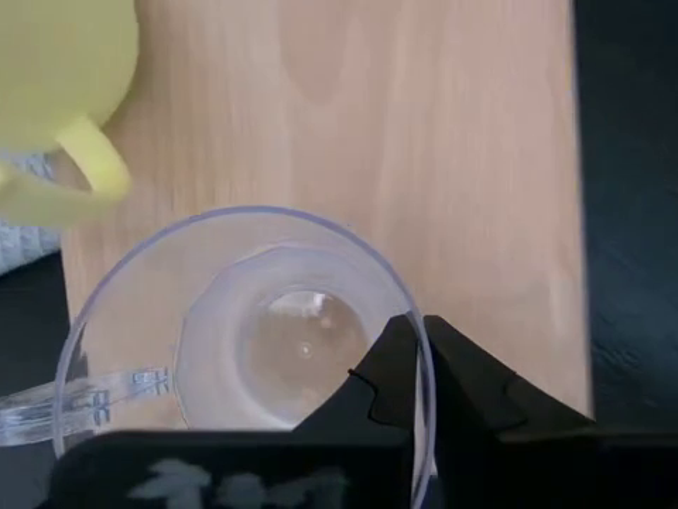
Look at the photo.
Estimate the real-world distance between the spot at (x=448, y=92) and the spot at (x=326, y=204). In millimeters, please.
60 mm
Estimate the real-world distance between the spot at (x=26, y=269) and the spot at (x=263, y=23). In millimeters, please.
166 mm
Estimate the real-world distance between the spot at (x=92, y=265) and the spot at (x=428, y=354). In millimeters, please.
148 mm
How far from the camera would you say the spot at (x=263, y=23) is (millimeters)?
170 mm
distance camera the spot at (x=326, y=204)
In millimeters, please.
172 mm
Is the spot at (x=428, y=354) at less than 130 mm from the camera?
yes
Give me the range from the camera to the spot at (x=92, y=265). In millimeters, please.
183 mm
